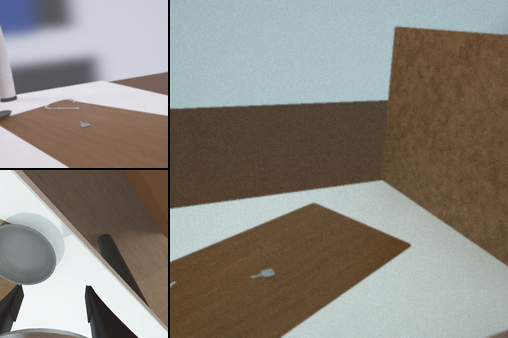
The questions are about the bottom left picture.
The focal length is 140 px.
Q1. gripper pushed 200 mm where it points... still short of the bowl at (19, 254)?
A1. No.

Q2. Relative to the gripper, how far over to the left or right is the bowl at (19, 254), in mm?
A2. left: 52

